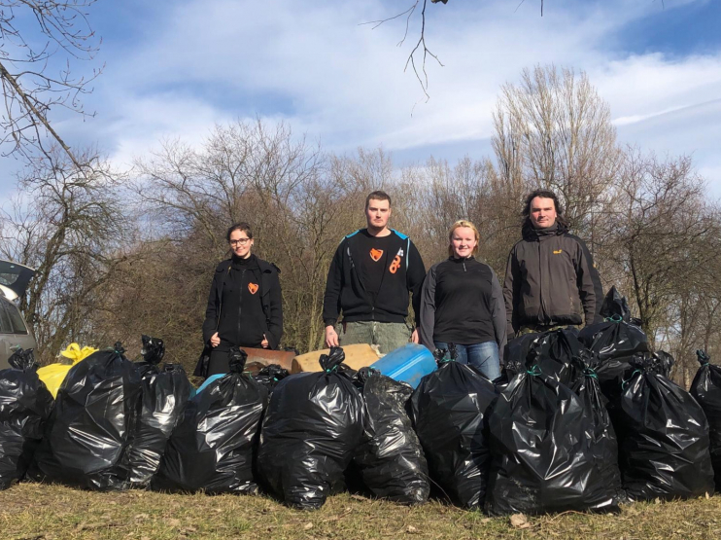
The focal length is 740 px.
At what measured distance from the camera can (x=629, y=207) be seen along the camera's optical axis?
18410 millimetres

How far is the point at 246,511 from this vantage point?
3.61m

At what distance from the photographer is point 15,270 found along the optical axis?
906cm

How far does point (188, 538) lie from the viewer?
10.2 ft

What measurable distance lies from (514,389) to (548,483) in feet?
1.69

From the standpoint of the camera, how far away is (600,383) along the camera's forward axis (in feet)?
13.8

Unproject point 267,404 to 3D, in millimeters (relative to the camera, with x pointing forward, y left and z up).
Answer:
(4145, 523, -756)

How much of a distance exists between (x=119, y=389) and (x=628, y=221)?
1591cm

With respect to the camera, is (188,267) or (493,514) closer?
(493,514)

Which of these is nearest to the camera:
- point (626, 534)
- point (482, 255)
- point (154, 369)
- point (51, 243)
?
point (626, 534)

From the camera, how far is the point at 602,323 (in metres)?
4.50

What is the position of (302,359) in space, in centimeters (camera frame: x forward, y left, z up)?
(480, 38, -58)

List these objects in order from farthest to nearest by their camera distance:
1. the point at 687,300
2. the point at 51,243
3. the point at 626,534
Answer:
the point at 687,300, the point at 51,243, the point at 626,534

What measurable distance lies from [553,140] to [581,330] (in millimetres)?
21727

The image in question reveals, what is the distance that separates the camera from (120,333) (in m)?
13.9

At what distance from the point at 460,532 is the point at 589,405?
1052 mm

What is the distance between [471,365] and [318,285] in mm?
14681

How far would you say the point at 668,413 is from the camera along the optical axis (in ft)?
12.5

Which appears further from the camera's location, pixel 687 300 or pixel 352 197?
pixel 352 197

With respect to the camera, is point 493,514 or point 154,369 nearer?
point 493,514

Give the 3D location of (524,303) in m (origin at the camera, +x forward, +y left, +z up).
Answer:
(5.09, -1.13, -0.23)

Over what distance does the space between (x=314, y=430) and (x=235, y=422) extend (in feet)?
1.66

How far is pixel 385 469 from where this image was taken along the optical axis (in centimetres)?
390
